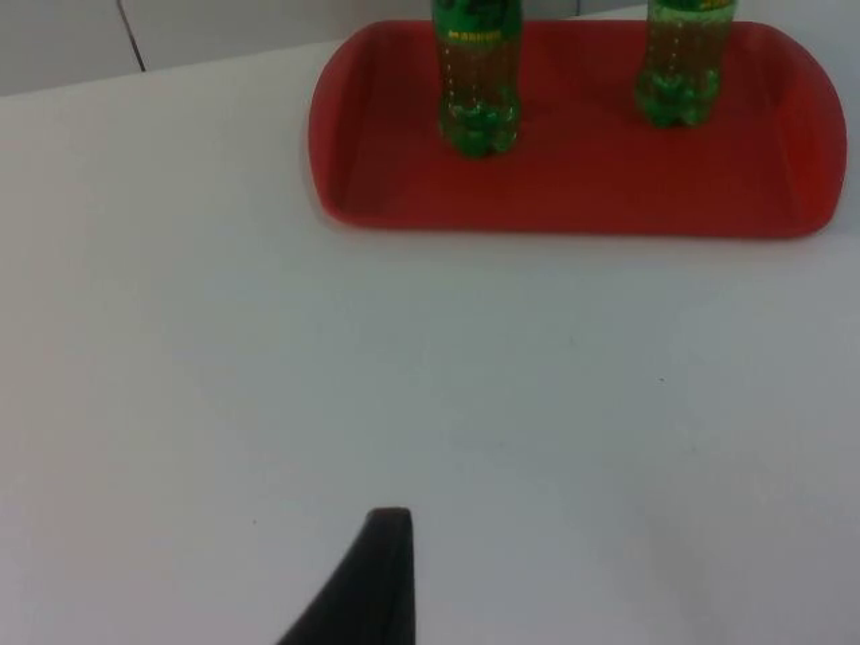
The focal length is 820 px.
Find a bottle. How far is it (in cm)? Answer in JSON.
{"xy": [479, 32], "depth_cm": 53.7}
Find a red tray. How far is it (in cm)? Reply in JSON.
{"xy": [757, 174], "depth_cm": 59.5}
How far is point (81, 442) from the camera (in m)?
0.476
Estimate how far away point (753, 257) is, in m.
0.549
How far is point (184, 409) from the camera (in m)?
0.489
